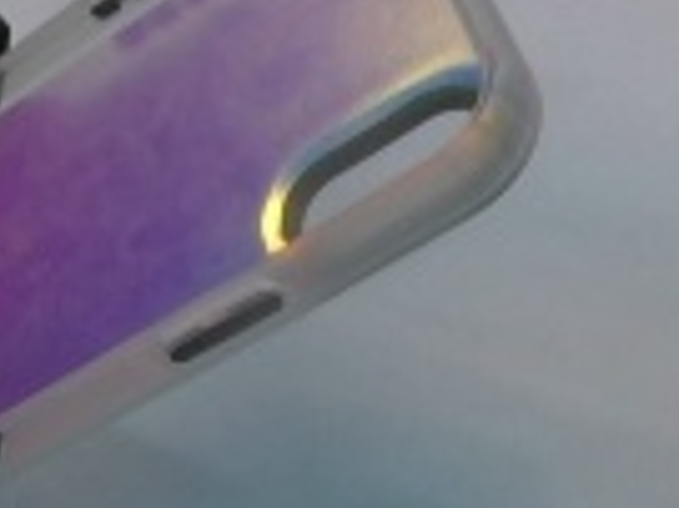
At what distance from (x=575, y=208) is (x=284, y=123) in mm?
111

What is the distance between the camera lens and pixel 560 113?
0.26m

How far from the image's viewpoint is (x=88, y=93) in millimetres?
169

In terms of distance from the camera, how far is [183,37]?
0.529 ft

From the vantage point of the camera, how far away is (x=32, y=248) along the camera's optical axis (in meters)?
0.16

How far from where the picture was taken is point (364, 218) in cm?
12.2

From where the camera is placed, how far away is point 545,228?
0.771ft

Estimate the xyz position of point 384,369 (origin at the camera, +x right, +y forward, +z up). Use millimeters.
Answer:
(9, 219, -23)

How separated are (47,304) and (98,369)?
0.069 feet

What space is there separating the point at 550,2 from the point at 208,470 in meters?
0.15

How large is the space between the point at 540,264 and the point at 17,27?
0.22 m

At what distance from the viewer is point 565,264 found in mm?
226

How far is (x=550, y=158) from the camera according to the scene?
250mm

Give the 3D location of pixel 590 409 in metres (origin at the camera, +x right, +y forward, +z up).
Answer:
(0.045, 0.200, -0.028)

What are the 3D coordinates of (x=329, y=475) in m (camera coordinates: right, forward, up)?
(-0.002, 0.204, -0.042)

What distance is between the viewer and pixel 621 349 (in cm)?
20.8

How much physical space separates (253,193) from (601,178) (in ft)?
0.40
